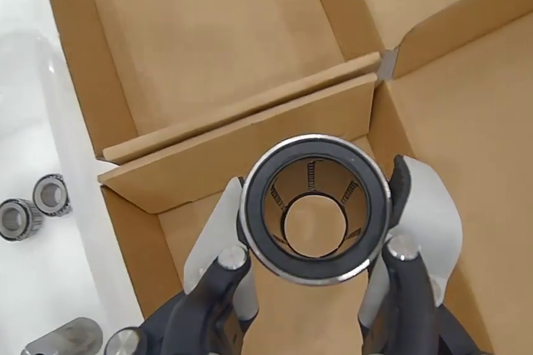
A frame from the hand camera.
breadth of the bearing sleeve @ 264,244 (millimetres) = 48
